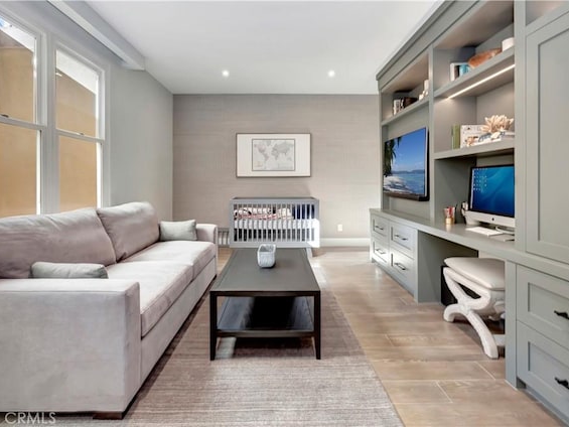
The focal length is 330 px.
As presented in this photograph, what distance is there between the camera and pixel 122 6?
293 cm

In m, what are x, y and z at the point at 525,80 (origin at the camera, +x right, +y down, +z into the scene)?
(1.24, -0.69, 1.68)

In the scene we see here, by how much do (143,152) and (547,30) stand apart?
443 centimetres

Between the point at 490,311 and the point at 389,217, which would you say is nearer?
the point at 490,311

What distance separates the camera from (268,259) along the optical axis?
2.53 metres

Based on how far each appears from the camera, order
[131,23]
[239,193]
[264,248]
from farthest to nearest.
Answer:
[239,193] > [131,23] > [264,248]

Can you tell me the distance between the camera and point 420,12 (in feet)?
9.83

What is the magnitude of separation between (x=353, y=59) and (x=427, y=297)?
3003mm

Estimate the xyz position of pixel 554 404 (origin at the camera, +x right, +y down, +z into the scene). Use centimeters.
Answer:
(124, 88, 150)

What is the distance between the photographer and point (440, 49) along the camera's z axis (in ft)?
10.0

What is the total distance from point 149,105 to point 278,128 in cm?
214

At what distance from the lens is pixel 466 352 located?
2.11 meters

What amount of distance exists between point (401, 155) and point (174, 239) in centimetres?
286

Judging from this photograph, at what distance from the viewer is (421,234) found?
3.04m

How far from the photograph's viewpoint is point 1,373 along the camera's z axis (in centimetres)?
147

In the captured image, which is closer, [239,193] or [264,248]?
[264,248]

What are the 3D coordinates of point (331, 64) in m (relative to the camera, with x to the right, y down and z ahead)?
(0.63, -1.98, 4.36)

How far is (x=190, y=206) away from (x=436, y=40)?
14.6 ft

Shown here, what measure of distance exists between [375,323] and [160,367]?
1577mm

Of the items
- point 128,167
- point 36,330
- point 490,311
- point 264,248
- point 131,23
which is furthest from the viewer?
point 128,167

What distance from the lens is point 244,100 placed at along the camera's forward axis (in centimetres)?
580

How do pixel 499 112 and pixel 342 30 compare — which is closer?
pixel 499 112

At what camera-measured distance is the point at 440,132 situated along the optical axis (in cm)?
311
